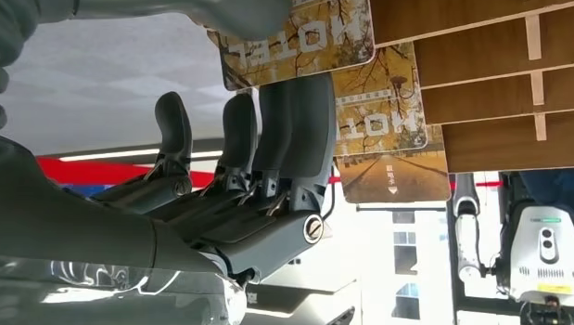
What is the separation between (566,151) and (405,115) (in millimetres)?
75

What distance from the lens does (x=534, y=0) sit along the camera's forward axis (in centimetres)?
11.1

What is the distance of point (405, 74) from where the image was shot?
14.5 cm

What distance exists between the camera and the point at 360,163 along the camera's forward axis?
20.4 cm

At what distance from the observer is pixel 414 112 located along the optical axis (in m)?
0.15

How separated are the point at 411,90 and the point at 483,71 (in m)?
0.03

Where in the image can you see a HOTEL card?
[303, 25]

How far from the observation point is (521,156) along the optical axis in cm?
17.2

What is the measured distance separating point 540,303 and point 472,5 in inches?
72.61

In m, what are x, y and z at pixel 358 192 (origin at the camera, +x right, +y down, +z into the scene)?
(0.037, 0.016, 0.209)

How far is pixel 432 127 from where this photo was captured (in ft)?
0.59

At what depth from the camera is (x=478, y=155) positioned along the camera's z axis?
180 mm

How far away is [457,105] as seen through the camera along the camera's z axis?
160 mm

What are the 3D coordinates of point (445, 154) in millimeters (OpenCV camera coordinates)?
(72, -4, 181)
